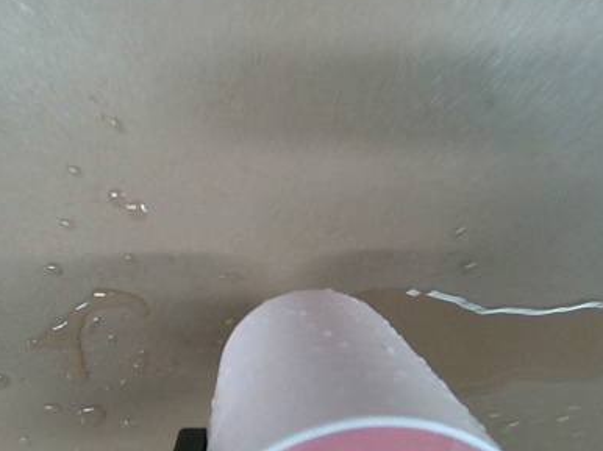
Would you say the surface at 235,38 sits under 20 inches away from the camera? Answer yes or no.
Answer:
Yes.
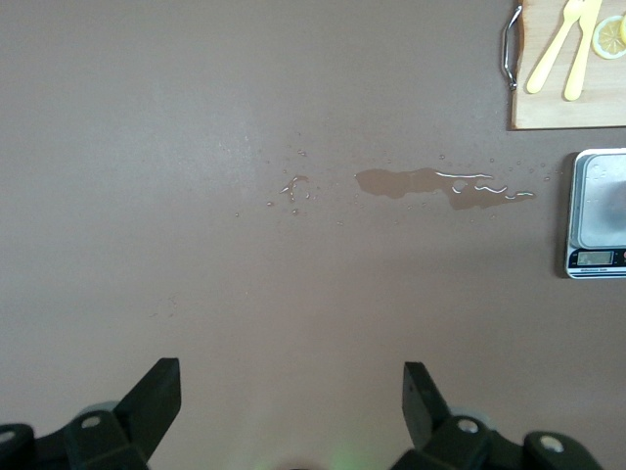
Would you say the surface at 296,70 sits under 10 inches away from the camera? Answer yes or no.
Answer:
No.
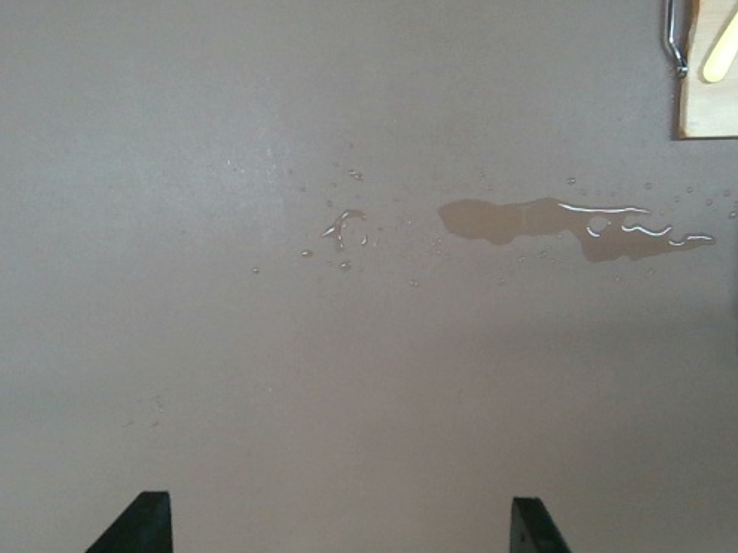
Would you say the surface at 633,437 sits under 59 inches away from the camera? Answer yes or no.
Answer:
Yes.
